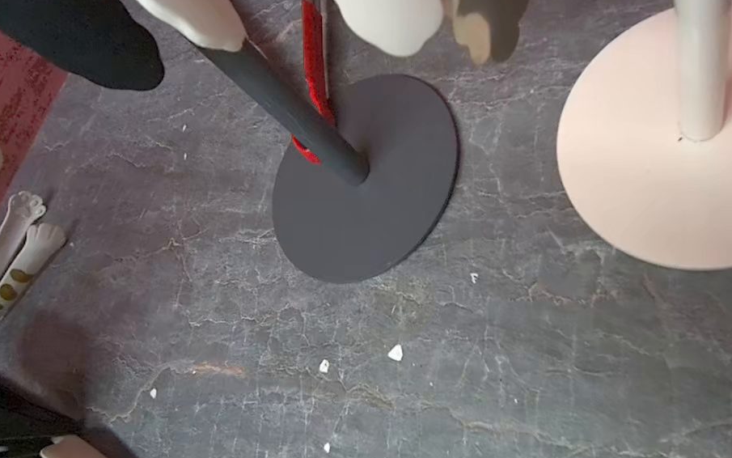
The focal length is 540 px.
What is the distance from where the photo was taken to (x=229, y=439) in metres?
0.34

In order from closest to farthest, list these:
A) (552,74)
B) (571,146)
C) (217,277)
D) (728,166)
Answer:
(728,166) → (571,146) → (552,74) → (217,277)

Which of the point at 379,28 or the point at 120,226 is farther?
the point at 120,226

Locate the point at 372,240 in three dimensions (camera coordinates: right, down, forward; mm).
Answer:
(6, 8, 340)

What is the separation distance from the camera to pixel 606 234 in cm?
26.5

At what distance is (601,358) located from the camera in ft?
0.82

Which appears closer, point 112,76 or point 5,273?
point 112,76

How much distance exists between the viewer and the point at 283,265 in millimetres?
374

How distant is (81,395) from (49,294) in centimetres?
11.2

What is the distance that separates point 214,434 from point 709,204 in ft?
1.02

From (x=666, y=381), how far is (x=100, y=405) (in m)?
0.38

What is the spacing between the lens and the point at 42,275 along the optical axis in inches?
20.43

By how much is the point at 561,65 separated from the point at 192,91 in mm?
325

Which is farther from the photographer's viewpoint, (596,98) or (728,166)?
(596,98)

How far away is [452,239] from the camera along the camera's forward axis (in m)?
0.31

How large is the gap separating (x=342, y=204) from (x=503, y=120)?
0.374ft

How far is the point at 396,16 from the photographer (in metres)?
0.15

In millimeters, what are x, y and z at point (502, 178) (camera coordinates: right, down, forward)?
(81, -27, 312)

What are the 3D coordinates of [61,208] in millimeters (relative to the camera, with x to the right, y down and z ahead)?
(-283, -16, 544)

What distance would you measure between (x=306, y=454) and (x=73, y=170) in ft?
1.27

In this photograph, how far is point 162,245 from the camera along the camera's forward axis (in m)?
0.45

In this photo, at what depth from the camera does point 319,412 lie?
31.8cm

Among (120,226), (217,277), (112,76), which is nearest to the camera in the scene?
(112,76)
